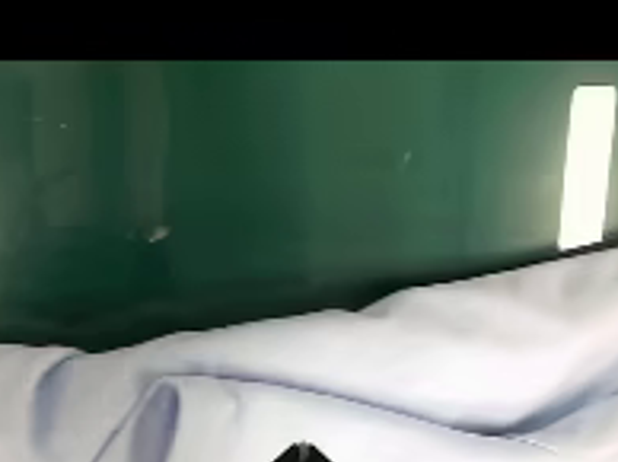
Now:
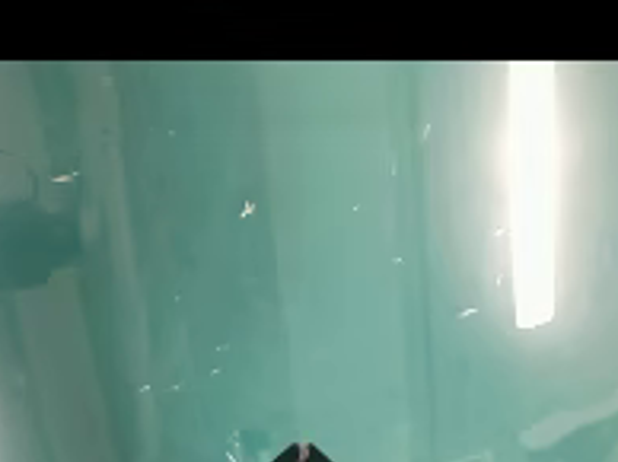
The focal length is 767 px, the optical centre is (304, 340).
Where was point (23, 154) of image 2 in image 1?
out of view
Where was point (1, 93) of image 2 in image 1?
out of view
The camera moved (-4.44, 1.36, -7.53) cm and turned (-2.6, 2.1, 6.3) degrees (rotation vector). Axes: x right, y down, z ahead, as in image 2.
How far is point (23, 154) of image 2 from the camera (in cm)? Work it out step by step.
Match in image 1: out of view, so can't triangulate
Depth: about 29.1 cm
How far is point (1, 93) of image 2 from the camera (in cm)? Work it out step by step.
Match in image 1: out of view, so can't triangulate
Depth: about 28.3 cm
